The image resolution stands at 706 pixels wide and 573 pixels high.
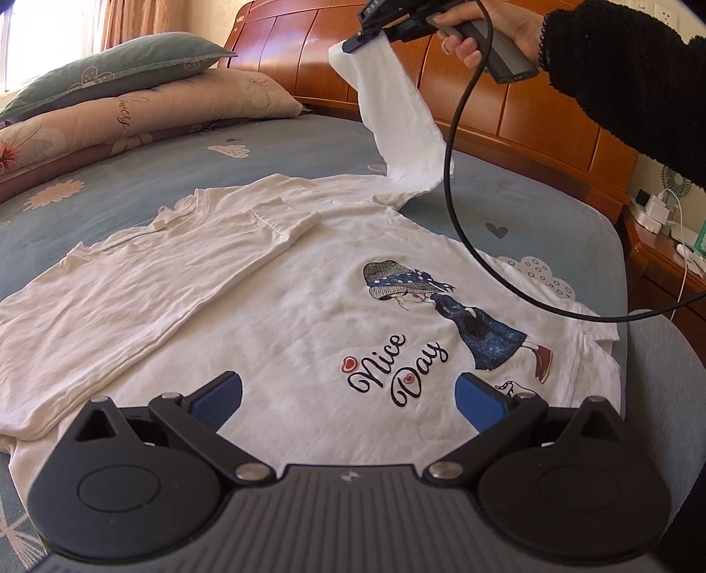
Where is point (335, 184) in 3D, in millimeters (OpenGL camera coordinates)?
(-21, 168, -466)

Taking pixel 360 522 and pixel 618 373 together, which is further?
pixel 618 373

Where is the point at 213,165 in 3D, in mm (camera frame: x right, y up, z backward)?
(-244, 237, -519)

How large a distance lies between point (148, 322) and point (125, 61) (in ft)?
2.824

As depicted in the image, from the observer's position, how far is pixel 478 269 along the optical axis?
0.331 m

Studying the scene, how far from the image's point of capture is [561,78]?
0.195m

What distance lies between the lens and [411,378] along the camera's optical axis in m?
0.211

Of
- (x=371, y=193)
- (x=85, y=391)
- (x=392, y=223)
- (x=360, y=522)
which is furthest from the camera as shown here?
(x=371, y=193)

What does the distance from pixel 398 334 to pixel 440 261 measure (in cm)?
12.3

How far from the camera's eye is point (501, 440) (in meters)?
0.070

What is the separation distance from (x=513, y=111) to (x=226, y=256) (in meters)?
0.781

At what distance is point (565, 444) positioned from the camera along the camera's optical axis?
0.199 feet

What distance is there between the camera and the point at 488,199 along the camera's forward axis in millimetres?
503

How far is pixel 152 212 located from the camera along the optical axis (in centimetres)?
36.4

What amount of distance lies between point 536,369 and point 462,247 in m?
0.173

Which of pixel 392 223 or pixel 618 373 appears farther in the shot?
pixel 392 223

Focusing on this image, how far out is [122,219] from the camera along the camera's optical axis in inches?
13.70

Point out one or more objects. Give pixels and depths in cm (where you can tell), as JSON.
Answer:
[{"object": "nightstand", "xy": [661, 246]}, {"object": "white long-sleeved shirt", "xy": [273, 308], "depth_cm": 25.0}, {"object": "black cable", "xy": [448, 185]}, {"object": "sleeve", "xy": [397, 114]}]
